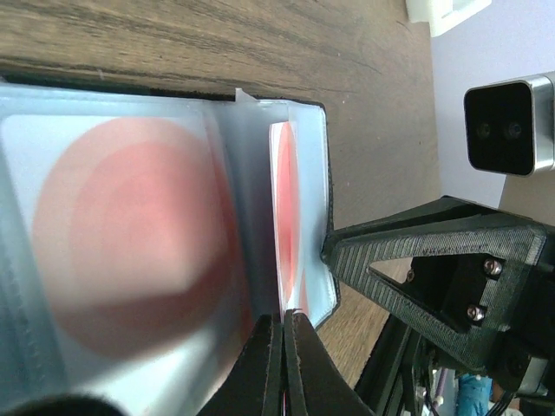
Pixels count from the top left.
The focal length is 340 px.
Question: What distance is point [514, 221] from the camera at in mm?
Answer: 137

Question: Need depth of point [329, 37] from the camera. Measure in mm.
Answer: 190

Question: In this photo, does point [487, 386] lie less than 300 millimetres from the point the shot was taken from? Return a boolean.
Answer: false

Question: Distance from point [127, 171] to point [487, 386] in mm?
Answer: 835

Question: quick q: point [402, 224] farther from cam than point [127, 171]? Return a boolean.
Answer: true

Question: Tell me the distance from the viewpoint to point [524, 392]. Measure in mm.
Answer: 134

